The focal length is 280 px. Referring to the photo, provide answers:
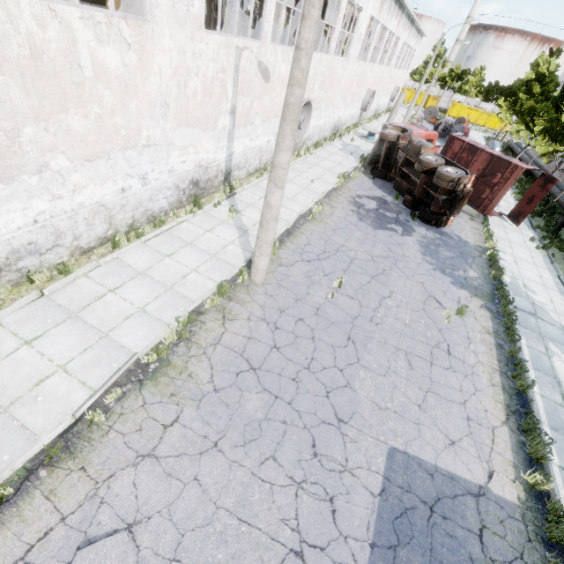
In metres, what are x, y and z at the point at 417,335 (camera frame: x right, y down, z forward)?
(4.11, 1.62, 8.58)

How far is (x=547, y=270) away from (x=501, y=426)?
11211mm

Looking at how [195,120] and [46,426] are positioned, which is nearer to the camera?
[46,426]

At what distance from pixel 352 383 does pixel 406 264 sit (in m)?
6.56

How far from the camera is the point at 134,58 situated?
22.7 feet

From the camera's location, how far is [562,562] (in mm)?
5055

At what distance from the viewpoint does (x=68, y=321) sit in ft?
21.3

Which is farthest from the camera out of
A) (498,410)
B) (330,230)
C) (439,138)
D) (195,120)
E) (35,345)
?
(439,138)

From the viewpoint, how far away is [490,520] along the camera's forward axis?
5.31 meters

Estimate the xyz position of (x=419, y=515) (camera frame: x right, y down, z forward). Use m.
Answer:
(2.49, 4.24, 5.13)

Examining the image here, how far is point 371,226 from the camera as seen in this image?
1336 centimetres

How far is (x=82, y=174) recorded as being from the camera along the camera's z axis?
7.07 meters

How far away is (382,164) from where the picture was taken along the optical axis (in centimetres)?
1881

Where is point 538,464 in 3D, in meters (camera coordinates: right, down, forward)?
(5.74, 4.10, 6.32)

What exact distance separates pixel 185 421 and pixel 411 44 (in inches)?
2056

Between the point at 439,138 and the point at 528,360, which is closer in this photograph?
the point at 528,360

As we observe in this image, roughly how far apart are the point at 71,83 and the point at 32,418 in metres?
6.72

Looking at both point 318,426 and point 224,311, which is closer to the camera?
point 318,426

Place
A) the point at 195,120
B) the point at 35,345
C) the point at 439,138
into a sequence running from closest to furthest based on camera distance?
1. the point at 35,345
2. the point at 195,120
3. the point at 439,138

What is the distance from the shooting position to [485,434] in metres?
6.60

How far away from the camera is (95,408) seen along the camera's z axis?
208 inches

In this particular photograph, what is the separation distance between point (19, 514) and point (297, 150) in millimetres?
19875

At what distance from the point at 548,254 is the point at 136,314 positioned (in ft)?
65.7
